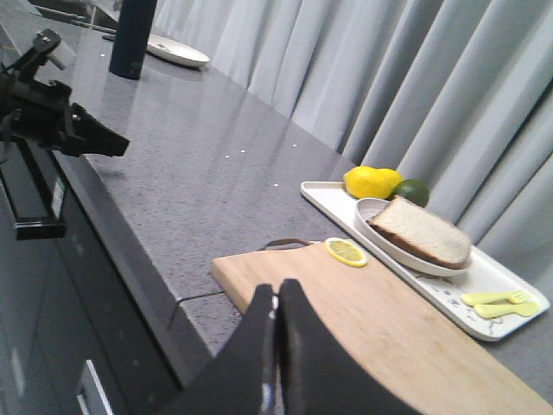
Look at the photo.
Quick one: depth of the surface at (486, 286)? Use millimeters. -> 659
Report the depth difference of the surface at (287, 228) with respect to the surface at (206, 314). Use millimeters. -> 209
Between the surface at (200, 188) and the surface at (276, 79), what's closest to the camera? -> surface at (200, 188)
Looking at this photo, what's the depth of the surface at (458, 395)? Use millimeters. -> 383
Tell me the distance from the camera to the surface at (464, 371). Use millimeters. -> 418
